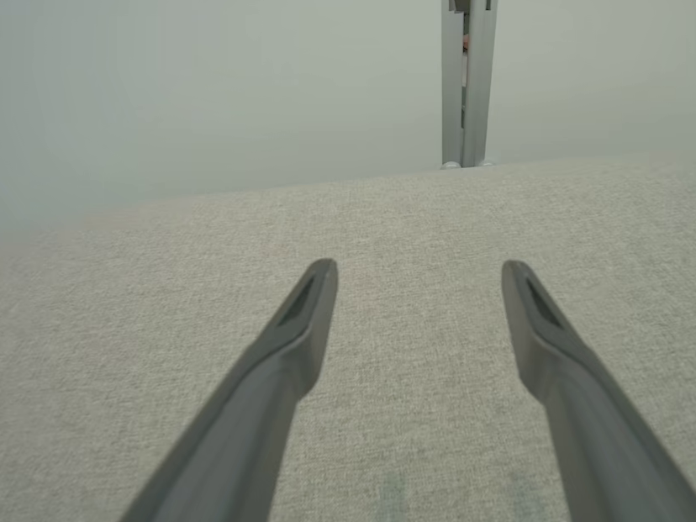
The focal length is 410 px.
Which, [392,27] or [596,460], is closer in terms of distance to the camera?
[596,460]

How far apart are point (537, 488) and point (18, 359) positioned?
269mm

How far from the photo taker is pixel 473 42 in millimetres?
557

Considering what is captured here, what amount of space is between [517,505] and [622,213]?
0.220 meters

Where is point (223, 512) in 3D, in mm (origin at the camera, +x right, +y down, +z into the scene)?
(-17, 34, 58)

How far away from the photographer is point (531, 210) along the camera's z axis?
0.286m

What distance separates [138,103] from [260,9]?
0.719 ft

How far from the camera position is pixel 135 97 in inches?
23.62

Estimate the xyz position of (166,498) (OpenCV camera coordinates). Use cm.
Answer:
(-2.4, 3.1, 5.7)

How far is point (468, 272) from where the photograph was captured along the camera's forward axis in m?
0.239

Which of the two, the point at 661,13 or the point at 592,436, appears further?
the point at 661,13

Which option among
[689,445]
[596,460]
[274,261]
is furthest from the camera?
[274,261]

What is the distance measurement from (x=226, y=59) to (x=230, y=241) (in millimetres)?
382

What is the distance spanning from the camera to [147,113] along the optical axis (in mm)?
614

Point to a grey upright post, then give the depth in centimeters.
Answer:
(476,63), 57.3 centimeters

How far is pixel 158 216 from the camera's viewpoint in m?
0.360

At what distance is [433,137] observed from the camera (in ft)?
2.112

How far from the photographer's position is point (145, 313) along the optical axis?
0.255m
